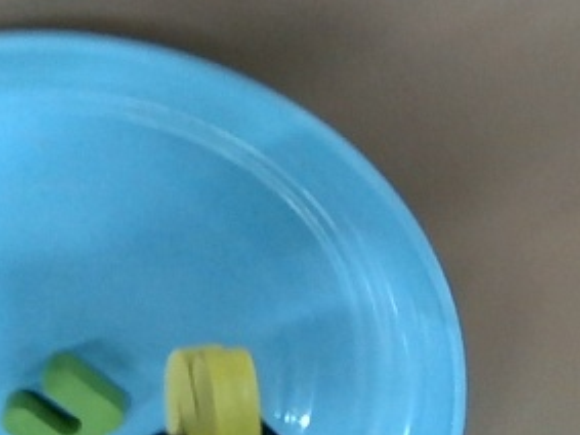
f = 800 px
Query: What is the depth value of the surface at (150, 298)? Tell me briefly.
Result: 19.6 cm.
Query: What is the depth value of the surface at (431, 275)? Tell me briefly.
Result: 18.8 cm.
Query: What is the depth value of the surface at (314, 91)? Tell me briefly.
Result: 19.0 cm.
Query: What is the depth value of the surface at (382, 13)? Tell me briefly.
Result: 18.6 cm.
